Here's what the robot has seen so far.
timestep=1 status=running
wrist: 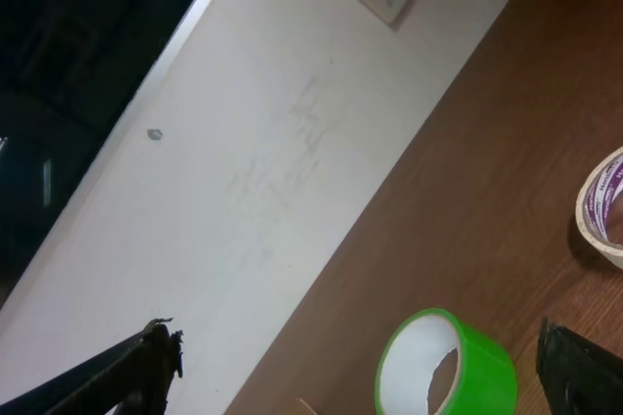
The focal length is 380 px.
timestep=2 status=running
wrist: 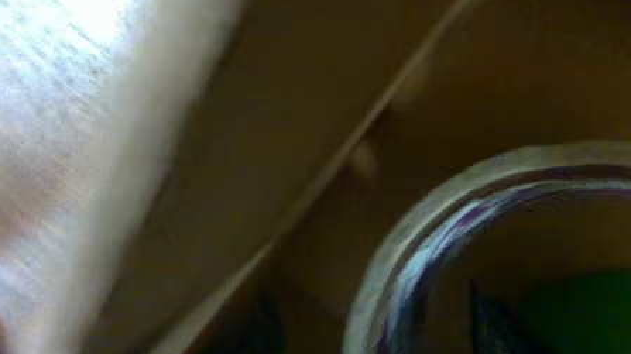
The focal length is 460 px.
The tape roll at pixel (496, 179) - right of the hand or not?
Yes

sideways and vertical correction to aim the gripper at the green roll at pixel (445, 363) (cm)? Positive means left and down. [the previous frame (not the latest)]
(-7.1, 17.3)

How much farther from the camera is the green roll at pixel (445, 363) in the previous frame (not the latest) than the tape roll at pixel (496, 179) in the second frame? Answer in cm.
18.1

